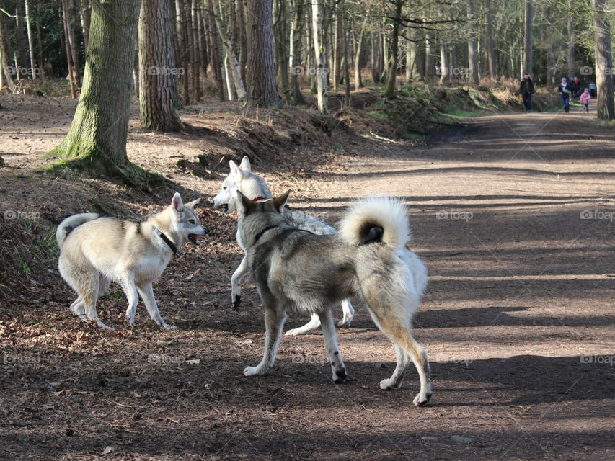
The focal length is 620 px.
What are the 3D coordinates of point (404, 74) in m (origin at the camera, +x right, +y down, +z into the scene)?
(9.28, -15.01, 59.68)

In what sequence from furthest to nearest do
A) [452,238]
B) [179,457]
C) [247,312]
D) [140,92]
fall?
[140,92] > [452,238] > [247,312] > [179,457]

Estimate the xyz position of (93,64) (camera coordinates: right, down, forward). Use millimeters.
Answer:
(-4288, -3328, 12315)

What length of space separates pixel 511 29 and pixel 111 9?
69.7m

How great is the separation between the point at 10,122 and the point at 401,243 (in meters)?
15.7

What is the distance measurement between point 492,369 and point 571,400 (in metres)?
0.89

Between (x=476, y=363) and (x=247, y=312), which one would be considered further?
(x=247, y=312)

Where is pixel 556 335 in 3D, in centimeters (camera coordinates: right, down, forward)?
(287, 121, 719)

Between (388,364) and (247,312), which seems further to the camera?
(247,312)

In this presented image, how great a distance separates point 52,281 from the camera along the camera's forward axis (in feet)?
27.3

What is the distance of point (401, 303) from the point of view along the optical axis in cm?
518

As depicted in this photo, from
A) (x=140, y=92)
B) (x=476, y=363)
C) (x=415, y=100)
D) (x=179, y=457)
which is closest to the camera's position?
(x=179, y=457)

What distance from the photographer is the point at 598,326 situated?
7.47 metres

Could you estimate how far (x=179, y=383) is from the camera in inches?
223

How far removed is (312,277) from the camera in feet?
18.3

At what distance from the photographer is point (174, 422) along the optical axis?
485cm

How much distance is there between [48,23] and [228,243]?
37871 millimetres

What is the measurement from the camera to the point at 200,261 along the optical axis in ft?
34.5

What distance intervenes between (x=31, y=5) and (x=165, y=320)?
40834 mm

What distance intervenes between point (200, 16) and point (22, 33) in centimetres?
978

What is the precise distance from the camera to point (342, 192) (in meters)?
16.7

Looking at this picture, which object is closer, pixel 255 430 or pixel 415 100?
pixel 255 430

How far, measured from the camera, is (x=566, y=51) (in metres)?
66.3
